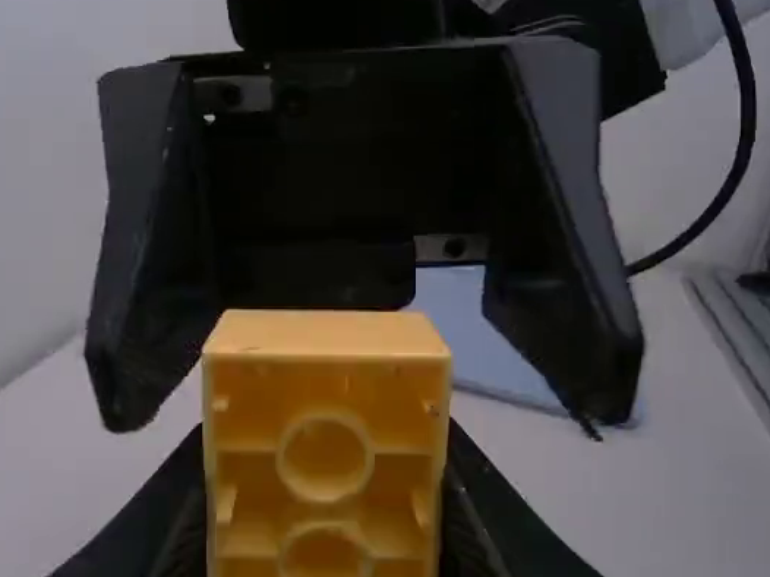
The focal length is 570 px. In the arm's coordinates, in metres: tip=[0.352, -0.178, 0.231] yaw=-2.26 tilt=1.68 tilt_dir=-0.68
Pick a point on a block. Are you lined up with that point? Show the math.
Block: pixel (327, 448)
Spot straight below the gripper: (325, 448)
Offset right in the picture ≈ -0.001 m
Offset up in the picture ≈ -0.015 m
Picture right, in the arm's axes = (cos(yaw), sin(yaw)) = (cos(-2.26), sin(-2.26)) = (-0.636, -0.772)
Picture up, in the arm's axes = (-sin(yaw), cos(yaw)) = (0.772, -0.636)
Move = offset right × picture right + offset up × picture up = -0.001 × (-0.636, -0.772) + (-0.015) × (0.772, -0.636) = (-0.011, 0.010) m
New position = tip + move = (0.352, -0.178) + (-0.011, 0.010) = (0.341, -0.168) m
Distance to move = √((-0.011)² + 0.010²) = 0.015 m
Lined up (within 0.02 m)? 0.015 < 0.02, so yes
